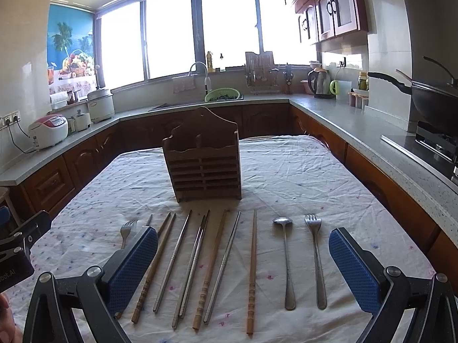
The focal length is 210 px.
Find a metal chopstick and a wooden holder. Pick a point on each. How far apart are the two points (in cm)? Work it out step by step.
Metal chopstick: at (231, 238), depth ≈ 32.0 cm
Wooden holder: at (202, 155), depth ≈ 38.5 cm
Difference in the image plane ≈ 15.0 cm
Depth difference = 38.5 − 32.0 = 6.5 cm
Straight-line distance = √(difference in the image plane² + depth difference²) = √(15.0² + 6.5²) = 16.3 cm
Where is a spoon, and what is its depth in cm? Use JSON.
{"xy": [281, 220], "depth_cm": 35.1}
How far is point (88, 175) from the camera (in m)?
1.14
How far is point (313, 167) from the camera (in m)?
0.53
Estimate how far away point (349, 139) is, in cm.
60.0
